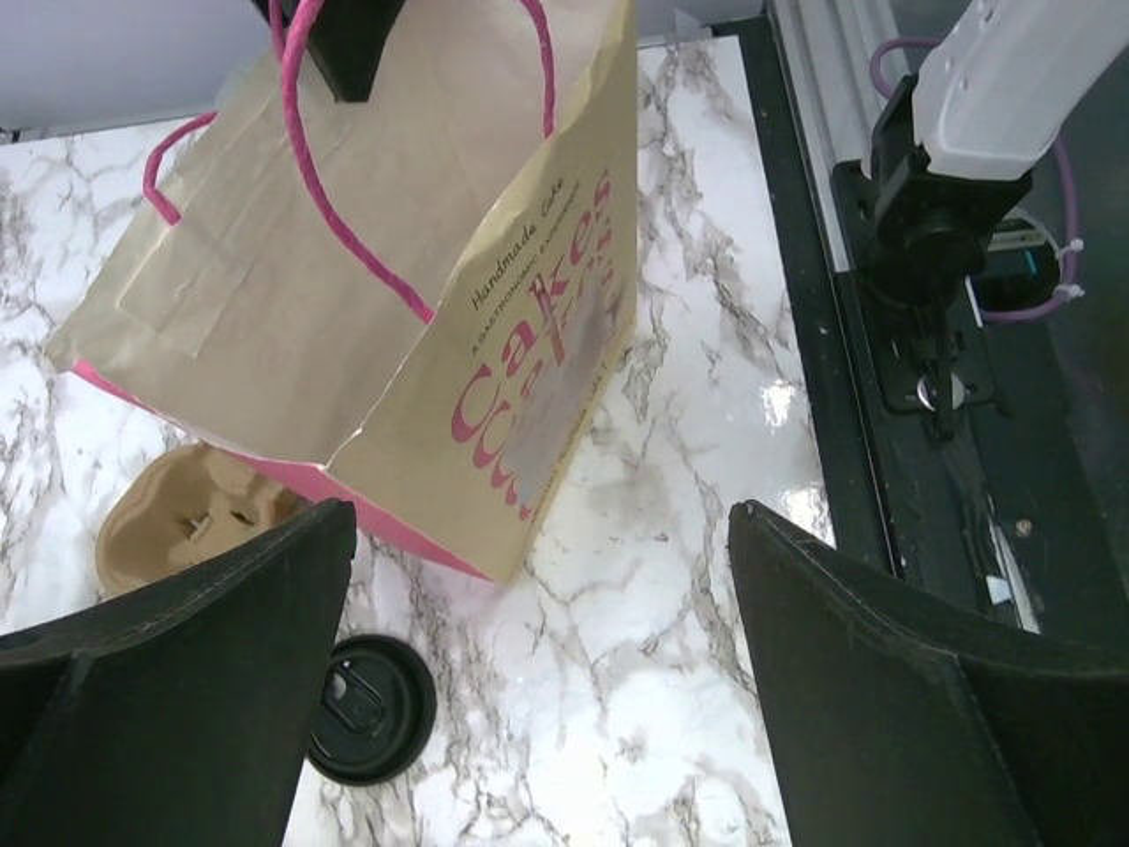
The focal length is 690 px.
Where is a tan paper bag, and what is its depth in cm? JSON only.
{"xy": [233, 318], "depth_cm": 29.6}
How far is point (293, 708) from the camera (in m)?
0.12
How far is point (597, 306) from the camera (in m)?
0.37
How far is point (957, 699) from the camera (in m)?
0.06
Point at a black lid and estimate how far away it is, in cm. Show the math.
Position in the image: (374, 719)
Edges: (357, 783), (395, 640)
Apparent size = sqrt((395 - 357)^2 + (783 - 640)^2) = 148 px
Physical size ≈ 8.6 cm
Depth = focal length * physical size / apparent size = 690 * 8.6 / 148 = 40.1 cm
